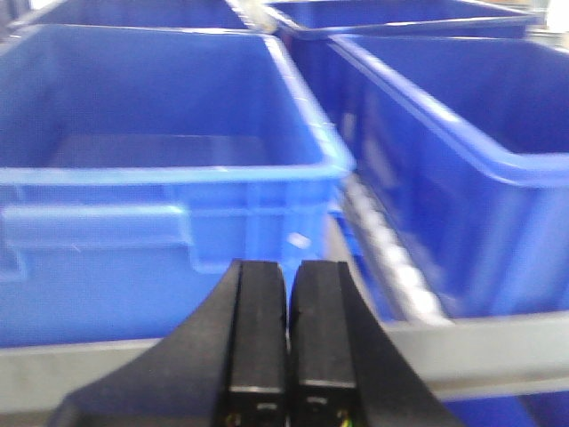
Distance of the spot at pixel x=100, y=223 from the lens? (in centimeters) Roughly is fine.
29 centimeters.

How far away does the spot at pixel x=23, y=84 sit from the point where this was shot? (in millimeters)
522 millimeters.

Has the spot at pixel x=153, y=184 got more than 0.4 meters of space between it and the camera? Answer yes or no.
No.

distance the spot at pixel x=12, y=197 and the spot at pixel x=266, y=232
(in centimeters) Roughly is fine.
17 centimeters.

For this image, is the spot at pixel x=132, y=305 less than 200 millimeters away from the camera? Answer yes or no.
No.

